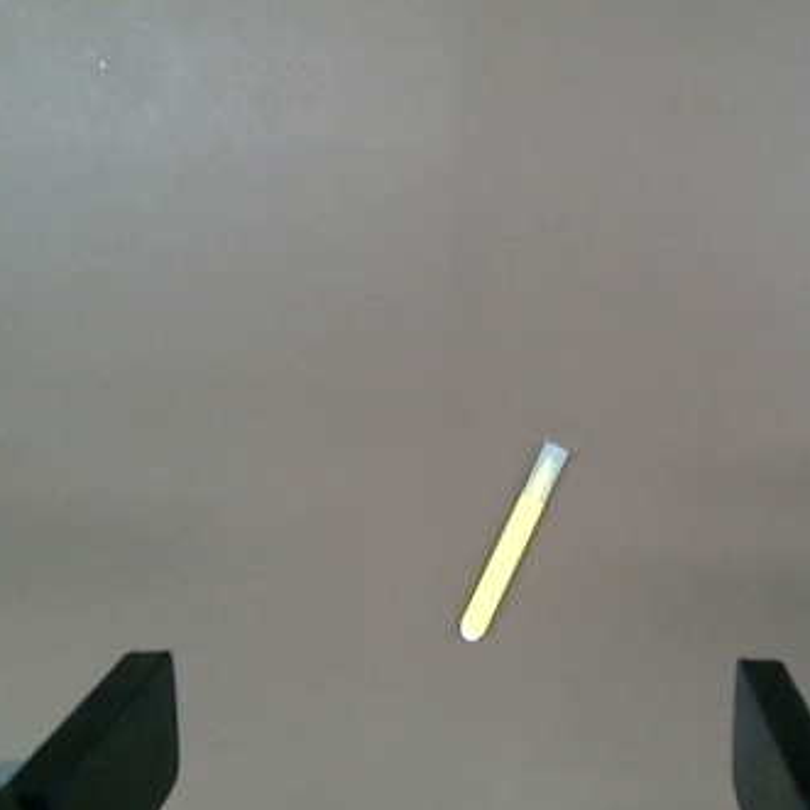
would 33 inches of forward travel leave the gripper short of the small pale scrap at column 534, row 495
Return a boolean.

false

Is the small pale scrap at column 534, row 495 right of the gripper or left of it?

right

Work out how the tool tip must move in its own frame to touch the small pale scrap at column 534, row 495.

0.7 inches to the right, 3.4 inches down and 16.0 inches forward

